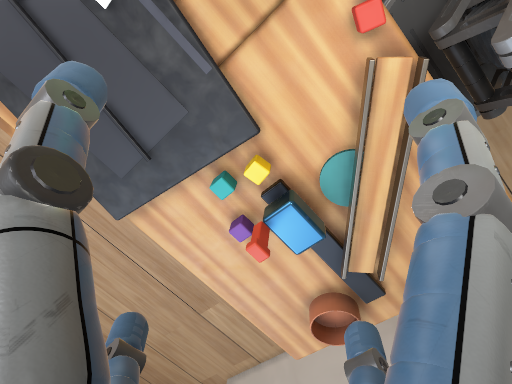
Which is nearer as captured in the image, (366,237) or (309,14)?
(309,14)

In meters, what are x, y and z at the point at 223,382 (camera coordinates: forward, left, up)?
(2.191, 0.215, -1.259)

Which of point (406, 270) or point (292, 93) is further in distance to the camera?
point (406, 270)

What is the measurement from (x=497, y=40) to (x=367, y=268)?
0.427 meters

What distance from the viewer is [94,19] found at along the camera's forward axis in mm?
494

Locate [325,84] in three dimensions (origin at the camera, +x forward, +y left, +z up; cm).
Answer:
(51.9, -10.9, 16.8)

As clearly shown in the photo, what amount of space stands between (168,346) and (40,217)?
2.295m

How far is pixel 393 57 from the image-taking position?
46.5 centimetres

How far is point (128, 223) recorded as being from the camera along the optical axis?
1.639m

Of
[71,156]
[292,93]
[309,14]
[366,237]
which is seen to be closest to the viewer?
[71,156]

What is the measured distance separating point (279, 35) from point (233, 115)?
0.455ft

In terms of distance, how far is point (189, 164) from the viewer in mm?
595

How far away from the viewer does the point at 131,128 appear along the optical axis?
571mm

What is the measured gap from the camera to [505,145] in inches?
49.49

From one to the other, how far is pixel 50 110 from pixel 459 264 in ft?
0.275

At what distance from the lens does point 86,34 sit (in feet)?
1.657

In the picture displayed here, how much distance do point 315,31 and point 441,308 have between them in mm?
508

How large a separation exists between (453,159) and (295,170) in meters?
0.529

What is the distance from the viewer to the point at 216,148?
57.5 cm

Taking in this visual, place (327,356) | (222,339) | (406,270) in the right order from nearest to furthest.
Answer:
(406,270) < (327,356) < (222,339)

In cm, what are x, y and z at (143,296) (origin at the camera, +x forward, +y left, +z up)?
(187.9, 63.8, -59.2)

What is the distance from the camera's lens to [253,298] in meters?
0.759

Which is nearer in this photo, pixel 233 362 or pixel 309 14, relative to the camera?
pixel 309 14
